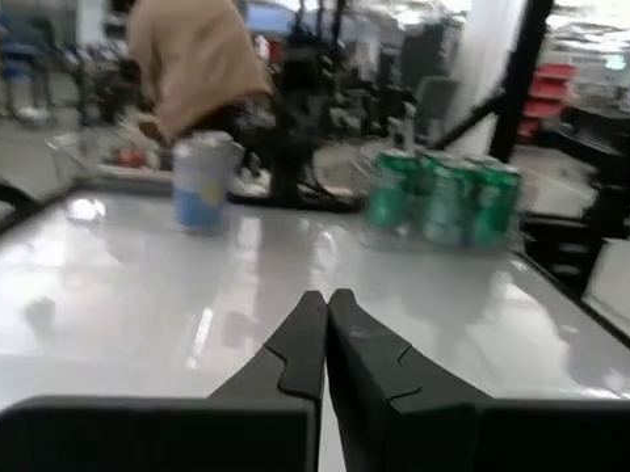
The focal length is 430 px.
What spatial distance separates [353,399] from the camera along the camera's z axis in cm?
7.7

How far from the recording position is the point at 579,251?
85.1 cm

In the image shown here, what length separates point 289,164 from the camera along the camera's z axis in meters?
0.747

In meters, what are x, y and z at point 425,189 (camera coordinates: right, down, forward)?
(0.169, -0.072, 0.667)

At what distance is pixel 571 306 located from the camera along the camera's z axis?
537 mm

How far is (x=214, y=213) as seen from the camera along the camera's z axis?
0.609 m

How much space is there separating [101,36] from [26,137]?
4.859 ft

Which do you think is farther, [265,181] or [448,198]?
[265,181]

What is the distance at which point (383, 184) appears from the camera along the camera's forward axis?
673 millimetres

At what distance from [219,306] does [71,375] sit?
0.511 feet

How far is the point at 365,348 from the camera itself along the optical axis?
7.5cm

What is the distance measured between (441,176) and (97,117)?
192.98 inches

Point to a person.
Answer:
(192,59)

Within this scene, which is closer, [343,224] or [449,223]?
[449,223]

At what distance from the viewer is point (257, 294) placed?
47.6 cm

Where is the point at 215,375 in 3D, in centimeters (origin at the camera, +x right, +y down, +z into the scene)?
(-8.2, 11.5, 34.4)

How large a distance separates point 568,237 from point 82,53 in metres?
4.984

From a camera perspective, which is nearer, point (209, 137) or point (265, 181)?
point (209, 137)
